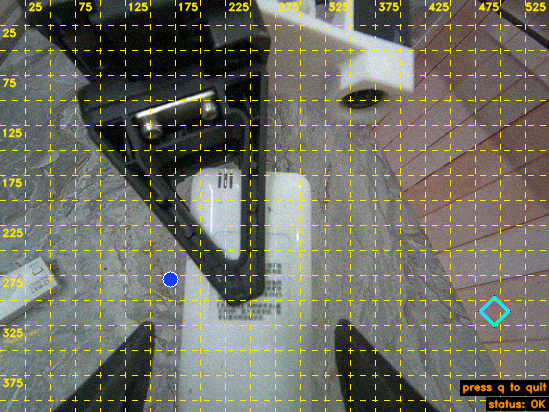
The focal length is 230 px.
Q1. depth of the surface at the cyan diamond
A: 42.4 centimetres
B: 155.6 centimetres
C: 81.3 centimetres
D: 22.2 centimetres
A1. A

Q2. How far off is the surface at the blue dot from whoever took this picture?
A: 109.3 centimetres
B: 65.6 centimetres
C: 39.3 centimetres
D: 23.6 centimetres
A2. D

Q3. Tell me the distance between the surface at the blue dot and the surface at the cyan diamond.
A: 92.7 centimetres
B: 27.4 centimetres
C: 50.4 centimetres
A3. C

